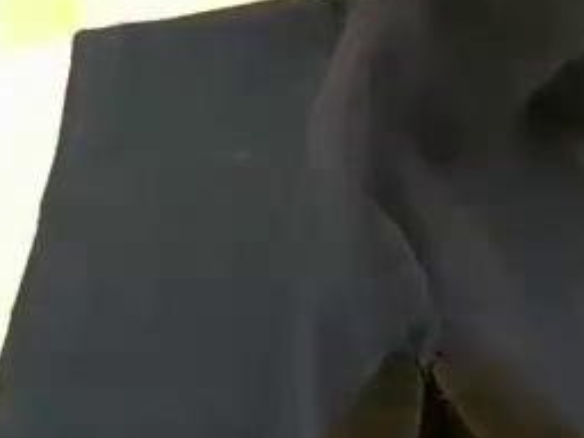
Q1. From this vantage point, how far off is the point at (17, 268) in centimeters? Roughly is fine. Don't use digits.
A1. Twenty-eight centimetres

Q2. Along the viewing direction, how far away is the point at (525, 350) in centimeters? Roughly is fine. Don't use digits.
A2. Twenty centimetres

Q3. Guess how far the point at (21, 345) is from the lens. (Unit: centimeters) Roughly is fine. Don't use digits.
A3. Twenty-six centimetres

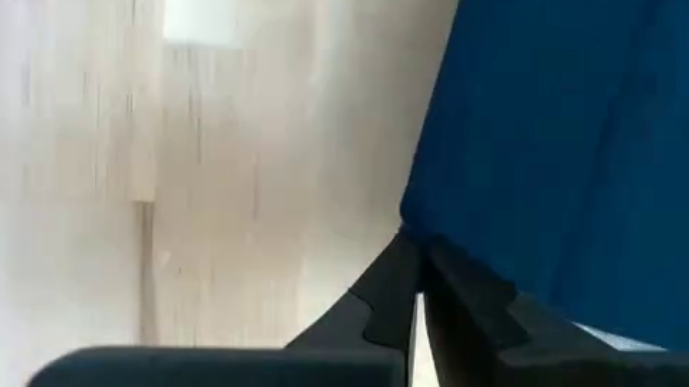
Q4. From this vantage point, how far off is the point at (29, 376) in centimeters? Roughly is fine. Don't use digits.
A4. Thirteen centimetres

Q5. Along the viewing direction, how far away is the point at (98, 107) in centimeters? Roughly is fine. Don't use digits.
A5. Thirteen centimetres

Q6. Guess how far the point at (446, 360) is from the lens. (Unit: centimeters) Roughly is fine. Don't use digits.
A6. Nine centimetres

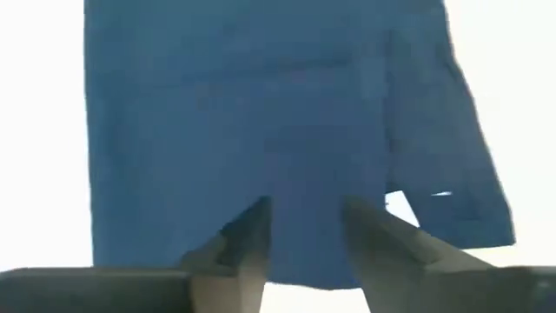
Q7. From this vantage point, how far off is the point at (483, 13) in centimeters? Roughly is fine. Don't use digits.
A7. Thirteen centimetres

Q8. Along the viewing direction, how far away is the point at (303, 130) in centimeters? Roughly is fine. Don't use digits.
A8. Seventeen centimetres

Q9. Guess how far the point at (382, 281) is from the lens. (Unit: centimeters) Roughly is fine. Don't use digits.
A9. Seven centimetres

